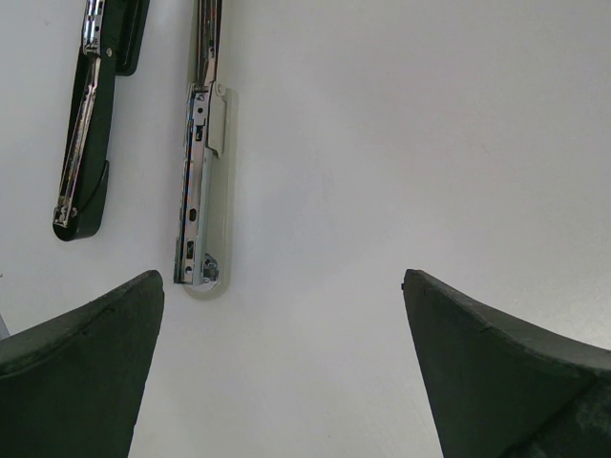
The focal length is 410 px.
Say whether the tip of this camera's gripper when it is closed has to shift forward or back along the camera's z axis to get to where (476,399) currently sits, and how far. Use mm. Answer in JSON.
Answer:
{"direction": "back", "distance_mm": 53}

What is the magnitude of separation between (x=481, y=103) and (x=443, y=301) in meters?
0.189

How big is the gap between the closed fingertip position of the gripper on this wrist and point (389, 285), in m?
0.137

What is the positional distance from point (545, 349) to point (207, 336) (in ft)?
0.838

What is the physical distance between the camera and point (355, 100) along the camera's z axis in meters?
0.279

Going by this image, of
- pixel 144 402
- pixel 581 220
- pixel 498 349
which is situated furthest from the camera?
pixel 144 402

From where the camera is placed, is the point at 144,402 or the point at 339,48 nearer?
the point at 339,48

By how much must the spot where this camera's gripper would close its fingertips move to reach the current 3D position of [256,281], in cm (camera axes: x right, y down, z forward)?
(-2.7, 1.9, 14.2)

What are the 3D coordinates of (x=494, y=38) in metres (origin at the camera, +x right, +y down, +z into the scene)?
(0.117, -0.119, 0.260)

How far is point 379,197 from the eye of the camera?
273 mm

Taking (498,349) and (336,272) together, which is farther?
(336,272)

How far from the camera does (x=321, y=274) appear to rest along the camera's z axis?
0.281m

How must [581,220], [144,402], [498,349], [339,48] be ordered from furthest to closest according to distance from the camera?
[144,402], [339,48], [581,220], [498,349]

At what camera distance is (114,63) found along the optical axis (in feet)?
1.006

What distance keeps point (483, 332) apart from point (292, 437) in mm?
230

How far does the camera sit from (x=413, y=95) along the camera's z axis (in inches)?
10.63

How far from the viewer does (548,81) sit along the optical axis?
0.828ft

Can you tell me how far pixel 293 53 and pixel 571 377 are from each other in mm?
273

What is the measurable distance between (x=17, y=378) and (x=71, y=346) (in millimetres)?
17

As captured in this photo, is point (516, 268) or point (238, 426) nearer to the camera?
point (516, 268)

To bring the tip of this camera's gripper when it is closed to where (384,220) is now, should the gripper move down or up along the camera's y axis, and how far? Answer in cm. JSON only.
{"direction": "up", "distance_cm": 2.4}

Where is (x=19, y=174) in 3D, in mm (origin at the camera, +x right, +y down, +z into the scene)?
(-248, -48, 344)

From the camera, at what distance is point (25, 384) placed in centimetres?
6.8

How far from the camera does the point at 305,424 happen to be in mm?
280

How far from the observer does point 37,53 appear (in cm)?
34.3

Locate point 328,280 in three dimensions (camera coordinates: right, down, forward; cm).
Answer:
(1.5, 3.4, 27.9)

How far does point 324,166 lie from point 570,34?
166 mm
